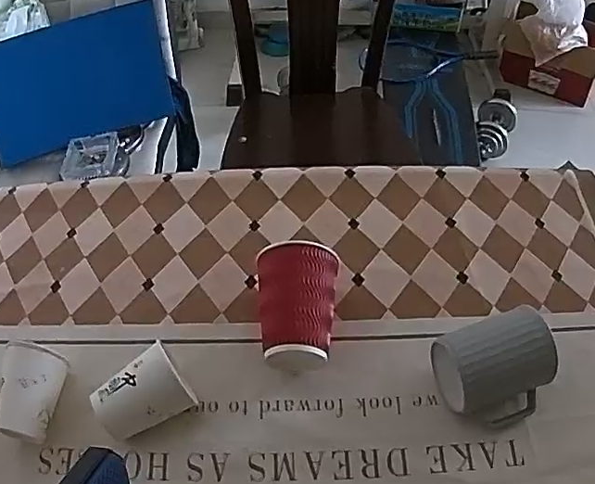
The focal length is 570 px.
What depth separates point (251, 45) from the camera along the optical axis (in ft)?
4.447

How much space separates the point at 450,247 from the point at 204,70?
1.813 m

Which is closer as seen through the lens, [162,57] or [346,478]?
[346,478]

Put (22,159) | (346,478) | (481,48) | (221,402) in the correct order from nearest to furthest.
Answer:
(346,478) < (221,402) < (22,159) < (481,48)

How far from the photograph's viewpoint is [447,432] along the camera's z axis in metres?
0.527

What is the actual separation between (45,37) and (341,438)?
1119mm

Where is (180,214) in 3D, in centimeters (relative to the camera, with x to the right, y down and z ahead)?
(-15.1, -3.6, 72.5)

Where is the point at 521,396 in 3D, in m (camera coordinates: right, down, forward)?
(0.230, 0.159, 0.544)

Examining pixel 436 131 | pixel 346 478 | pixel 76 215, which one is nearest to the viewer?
pixel 346 478

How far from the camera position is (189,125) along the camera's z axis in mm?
1473

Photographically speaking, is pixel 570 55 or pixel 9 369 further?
pixel 570 55

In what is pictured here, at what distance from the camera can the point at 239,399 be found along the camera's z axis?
56.1cm

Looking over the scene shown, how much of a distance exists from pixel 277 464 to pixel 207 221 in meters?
0.324

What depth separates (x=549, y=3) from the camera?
1.859 meters

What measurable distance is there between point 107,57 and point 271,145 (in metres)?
0.447

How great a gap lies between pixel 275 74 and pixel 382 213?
153.7cm

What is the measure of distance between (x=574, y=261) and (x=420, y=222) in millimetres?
204

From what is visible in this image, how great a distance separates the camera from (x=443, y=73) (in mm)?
1896

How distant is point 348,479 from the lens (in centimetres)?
50.2

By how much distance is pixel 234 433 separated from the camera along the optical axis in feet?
1.763

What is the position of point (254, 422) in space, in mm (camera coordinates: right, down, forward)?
(-45, 176, 544)

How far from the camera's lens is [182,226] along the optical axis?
712 mm

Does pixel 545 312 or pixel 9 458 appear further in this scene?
pixel 545 312
